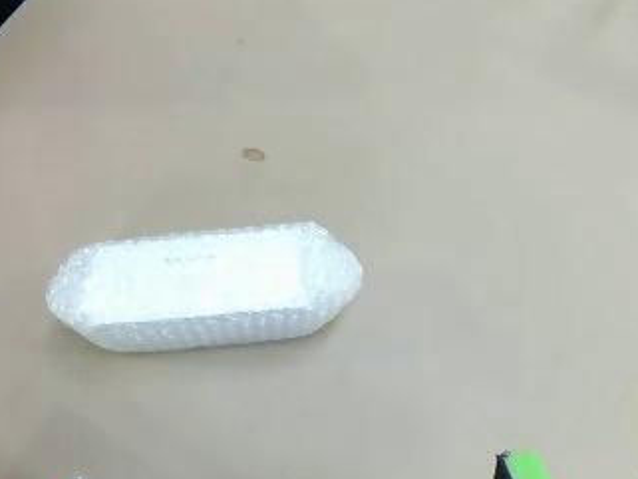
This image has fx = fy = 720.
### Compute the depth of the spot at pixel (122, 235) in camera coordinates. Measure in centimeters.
47.9 cm.

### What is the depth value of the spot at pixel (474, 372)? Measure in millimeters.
466 mm.

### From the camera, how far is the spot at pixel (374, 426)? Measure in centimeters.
45.0 cm.

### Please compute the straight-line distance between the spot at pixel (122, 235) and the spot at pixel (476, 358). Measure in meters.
0.254 m.

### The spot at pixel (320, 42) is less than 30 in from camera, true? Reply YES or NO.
YES.

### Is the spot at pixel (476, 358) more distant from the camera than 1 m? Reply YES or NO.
NO.

